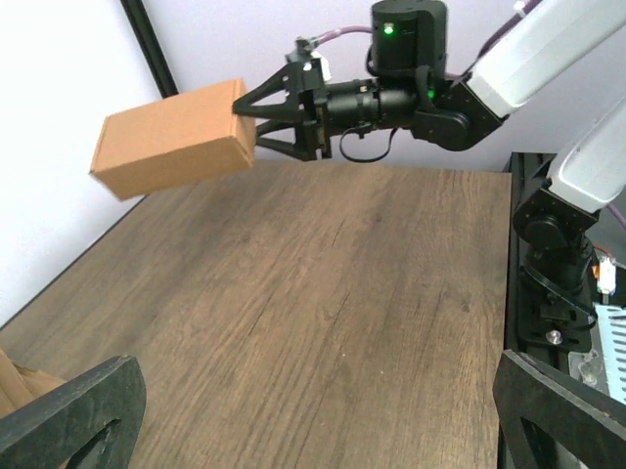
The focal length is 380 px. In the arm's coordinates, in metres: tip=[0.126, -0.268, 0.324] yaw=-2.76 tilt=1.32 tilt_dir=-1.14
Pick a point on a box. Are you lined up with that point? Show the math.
Box: at (183, 139)
Spot straight below the gripper: below the picture
Offset right in the picture ≈ -0.159 m
Offset up in the picture ≈ 0.334 m
Picture right, in the arm's axes = (cos(yaw), sin(yaw)) = (cos(-2.76), sin(-2.76)) = (-0.928, -0.372)
Picture up, in the arm's axes = (-sin(yaw), cos(yaw)) = (0.372, -0.928)
Move = offset right × picture right + offset up × picture up = -0.159 × (-0.928, -0.372) + 0.334 × (0.372, -0.928) = (0.272, -0.251) m
Goal = tip + move = (0.126, -0.268) + (0.272, -0.251) = (0.398, -0.519) m
Length of the move = √(0.272² + (-0.251)²) = 0.370 m
Lined up (within 0.02 m)? 0.370 ≥ 0.02, so no
